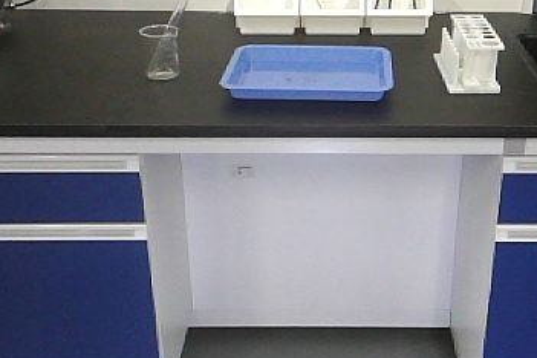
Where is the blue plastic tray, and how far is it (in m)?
(291, 68), 1.624 m
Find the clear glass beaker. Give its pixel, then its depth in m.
(161, 48), 1.497 m
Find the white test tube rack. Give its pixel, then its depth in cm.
(467, 60), 147.3 cm
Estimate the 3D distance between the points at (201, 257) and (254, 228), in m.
0.158
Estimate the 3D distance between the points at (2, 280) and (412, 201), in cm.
90.9
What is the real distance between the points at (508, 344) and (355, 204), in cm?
48.4
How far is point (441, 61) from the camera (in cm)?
155.0
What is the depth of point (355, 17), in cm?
177.4
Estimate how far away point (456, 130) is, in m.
1.316
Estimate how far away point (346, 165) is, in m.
1.756
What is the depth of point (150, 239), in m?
1.460
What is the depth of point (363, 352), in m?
1.947
